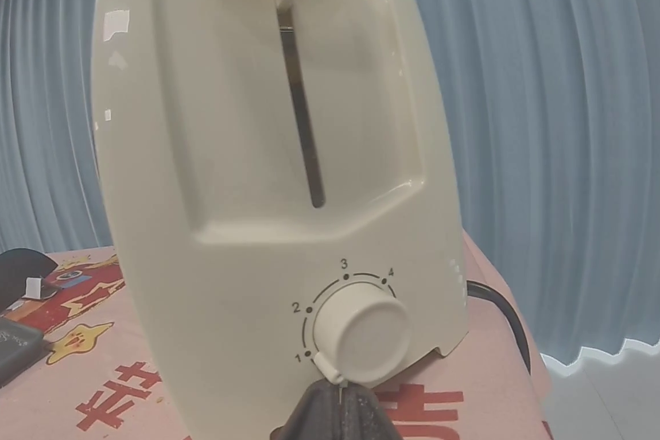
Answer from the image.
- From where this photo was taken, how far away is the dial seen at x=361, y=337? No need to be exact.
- It's about 0.08 m away.
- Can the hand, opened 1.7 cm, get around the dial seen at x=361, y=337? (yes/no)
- no
